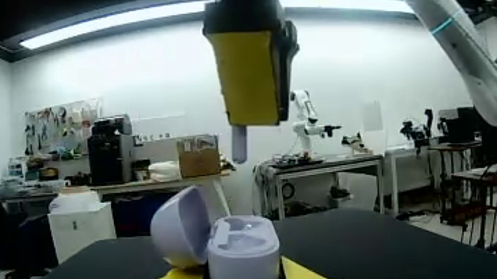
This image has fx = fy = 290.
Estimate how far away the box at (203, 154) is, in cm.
247.9
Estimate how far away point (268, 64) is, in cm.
9.7
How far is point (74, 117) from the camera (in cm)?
293.9
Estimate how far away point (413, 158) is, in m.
3.231
